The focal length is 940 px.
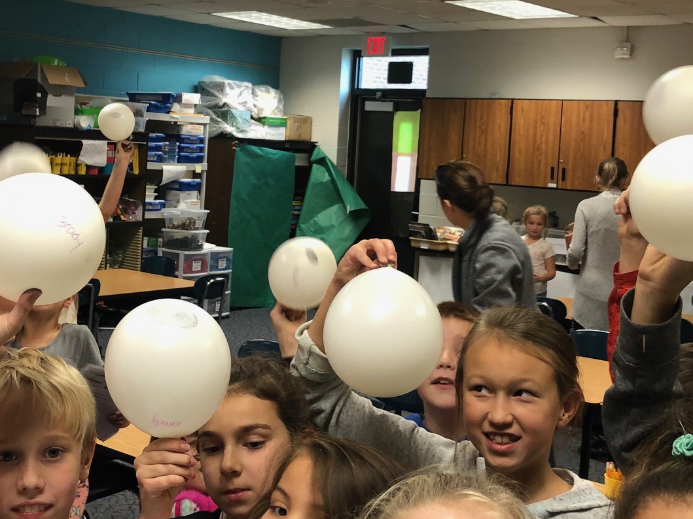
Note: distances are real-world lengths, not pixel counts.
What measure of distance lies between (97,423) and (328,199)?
21.9ft

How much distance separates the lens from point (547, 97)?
26.8 feet

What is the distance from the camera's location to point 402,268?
9.35m

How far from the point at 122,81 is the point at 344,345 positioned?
6.83 m

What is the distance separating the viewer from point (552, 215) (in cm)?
816

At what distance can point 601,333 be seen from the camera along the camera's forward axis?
4438mm

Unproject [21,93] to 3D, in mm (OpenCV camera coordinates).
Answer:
(-2382, -1217, 6642)

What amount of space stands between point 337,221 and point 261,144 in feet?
3.41

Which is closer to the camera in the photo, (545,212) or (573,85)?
(545,212)

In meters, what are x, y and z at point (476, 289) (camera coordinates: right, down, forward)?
(0.50, 0.11, 3.72)

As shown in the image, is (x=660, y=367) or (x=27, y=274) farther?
(x=660, y=367)

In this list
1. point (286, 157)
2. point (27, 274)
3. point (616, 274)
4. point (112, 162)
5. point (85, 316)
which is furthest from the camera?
point (286, 157)

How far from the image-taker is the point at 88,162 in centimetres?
705

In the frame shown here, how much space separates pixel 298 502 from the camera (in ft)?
4.58

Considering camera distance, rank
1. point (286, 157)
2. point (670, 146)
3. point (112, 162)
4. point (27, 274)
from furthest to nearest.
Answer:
point (286, 157)
point (112, 162)
point (670, 146)
point (27, 274)

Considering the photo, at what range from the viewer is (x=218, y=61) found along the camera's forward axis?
890 cm

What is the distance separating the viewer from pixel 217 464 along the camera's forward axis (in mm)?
1648

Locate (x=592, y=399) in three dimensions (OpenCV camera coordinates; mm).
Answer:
(908, 517, 3640)

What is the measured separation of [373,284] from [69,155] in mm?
6044

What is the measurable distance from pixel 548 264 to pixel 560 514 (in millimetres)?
4636

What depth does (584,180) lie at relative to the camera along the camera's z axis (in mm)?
7833

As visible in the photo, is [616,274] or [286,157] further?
[286,157]

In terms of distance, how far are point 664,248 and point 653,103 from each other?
0.53m
